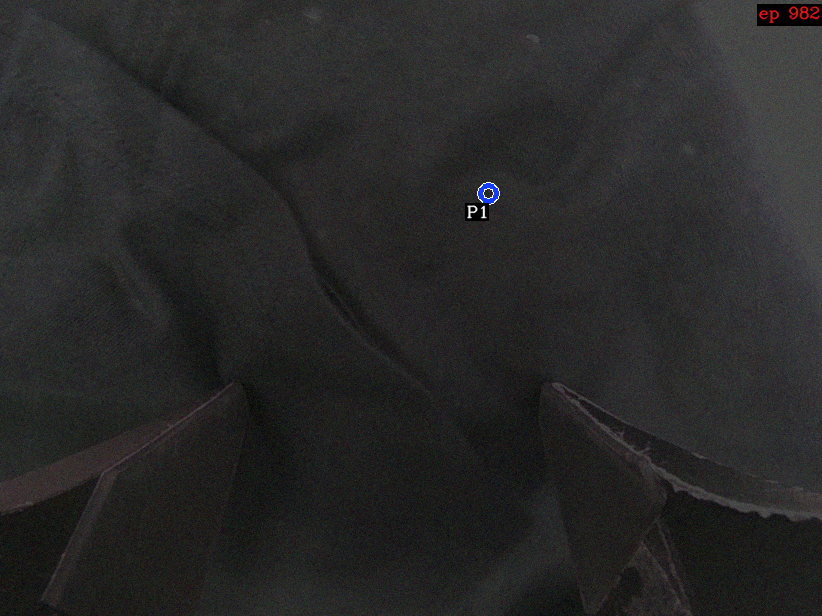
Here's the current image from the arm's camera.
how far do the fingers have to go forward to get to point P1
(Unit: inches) 1.4 in more.
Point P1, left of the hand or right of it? Confirmed: right.
